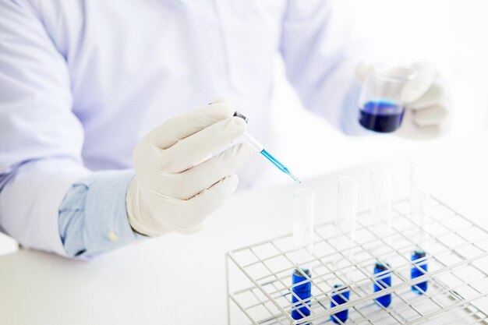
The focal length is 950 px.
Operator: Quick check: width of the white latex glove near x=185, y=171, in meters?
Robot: 0.088 meters
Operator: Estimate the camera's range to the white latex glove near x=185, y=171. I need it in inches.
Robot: 32.4 inches
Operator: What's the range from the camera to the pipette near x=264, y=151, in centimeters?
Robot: 79.7 centimeters
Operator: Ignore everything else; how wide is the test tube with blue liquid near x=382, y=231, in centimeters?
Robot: 1.3 centimeters
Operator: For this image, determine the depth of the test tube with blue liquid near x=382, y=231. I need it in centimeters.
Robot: 83.1 centimeters
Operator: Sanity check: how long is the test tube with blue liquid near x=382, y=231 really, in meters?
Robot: 0.121 meters
